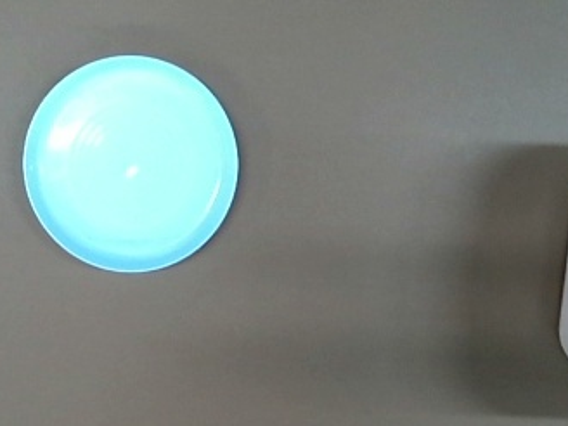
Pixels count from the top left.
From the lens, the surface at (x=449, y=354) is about 653 mm away.
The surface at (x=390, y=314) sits 640 mm from the camera.
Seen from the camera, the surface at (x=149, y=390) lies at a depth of 602 mm.
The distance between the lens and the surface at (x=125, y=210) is 584 mm.
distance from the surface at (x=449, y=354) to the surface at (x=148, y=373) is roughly 284 mm
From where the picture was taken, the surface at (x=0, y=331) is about 574 mm away.
